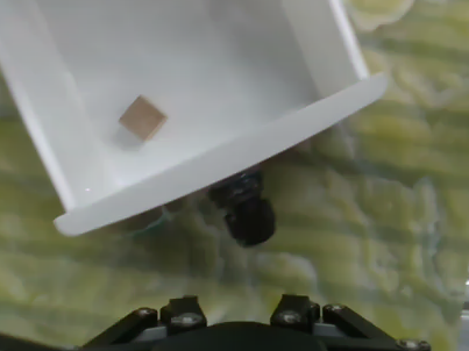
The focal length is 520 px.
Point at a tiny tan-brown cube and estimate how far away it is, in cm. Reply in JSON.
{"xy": [143, 119], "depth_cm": 32.2}
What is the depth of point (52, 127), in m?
0.277
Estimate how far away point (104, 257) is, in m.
0.328
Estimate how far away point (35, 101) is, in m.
0.270
